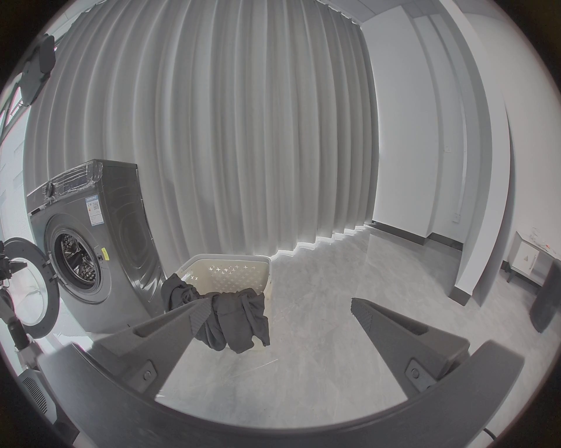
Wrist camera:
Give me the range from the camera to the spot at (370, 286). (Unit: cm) ~85.6 cm
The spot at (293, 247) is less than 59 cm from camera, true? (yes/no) no
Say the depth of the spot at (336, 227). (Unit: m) ~1.549 m
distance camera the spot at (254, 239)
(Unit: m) ~1.143 m
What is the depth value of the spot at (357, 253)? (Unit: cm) ~125.5 cm
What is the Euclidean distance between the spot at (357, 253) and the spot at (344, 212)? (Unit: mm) ~461 mm
